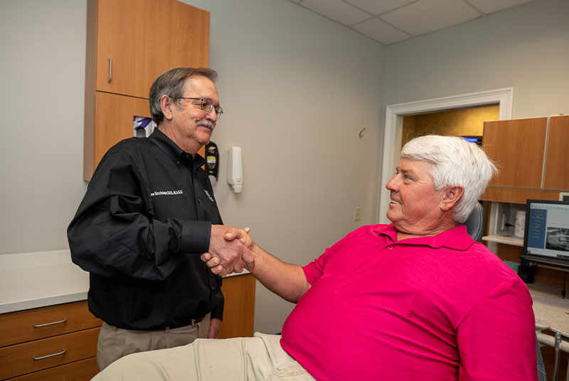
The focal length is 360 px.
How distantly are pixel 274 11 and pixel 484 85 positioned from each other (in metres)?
1.98

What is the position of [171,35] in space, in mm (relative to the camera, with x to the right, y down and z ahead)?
(-671, -923, 2139)

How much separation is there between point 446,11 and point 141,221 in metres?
3.20

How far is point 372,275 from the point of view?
1227 mm

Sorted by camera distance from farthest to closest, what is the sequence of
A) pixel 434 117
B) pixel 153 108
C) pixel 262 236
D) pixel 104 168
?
1. pixel 434 117
2. pixel 262 236
3. pixel 153 108
4. pixel 104 168

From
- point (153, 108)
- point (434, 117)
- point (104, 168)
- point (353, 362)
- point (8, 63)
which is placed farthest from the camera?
point (434, 117)

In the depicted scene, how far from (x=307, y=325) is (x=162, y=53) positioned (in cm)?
173

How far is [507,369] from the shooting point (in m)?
0.94

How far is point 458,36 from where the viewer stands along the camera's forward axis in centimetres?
341

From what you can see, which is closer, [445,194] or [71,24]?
[445,194]

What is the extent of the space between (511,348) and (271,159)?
92.7 inches

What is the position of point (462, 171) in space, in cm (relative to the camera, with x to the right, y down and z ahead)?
(63, -7, 126)

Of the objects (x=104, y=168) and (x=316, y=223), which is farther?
(x=316, y=223)

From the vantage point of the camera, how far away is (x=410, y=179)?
135 centimetres

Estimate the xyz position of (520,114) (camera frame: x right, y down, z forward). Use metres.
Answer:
(1.98, -0.64, 3.00)

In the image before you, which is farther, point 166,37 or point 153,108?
point 166,37

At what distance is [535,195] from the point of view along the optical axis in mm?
2586

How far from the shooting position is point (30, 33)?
1997 millimetres

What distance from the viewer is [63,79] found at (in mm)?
2102

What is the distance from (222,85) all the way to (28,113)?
4.15 ft

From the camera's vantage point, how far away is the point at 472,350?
990 mm

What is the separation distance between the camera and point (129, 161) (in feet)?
4.37

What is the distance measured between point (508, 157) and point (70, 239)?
2.88m
